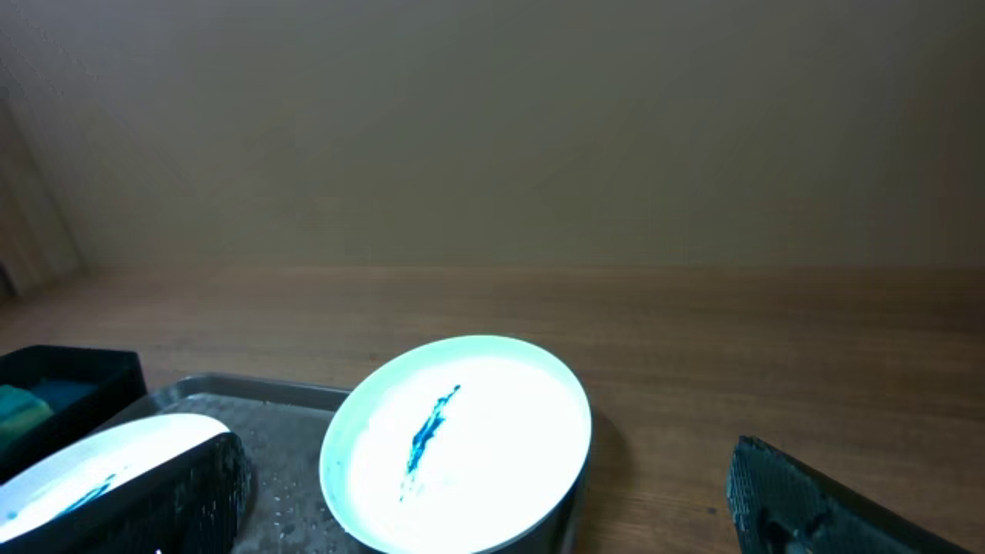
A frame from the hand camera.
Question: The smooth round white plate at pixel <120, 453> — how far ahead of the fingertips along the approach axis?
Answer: roughly 8.7 in

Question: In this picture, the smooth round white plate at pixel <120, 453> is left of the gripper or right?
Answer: left

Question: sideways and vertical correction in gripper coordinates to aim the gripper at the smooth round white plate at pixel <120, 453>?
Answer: 11.4 in left; 8.6 in down

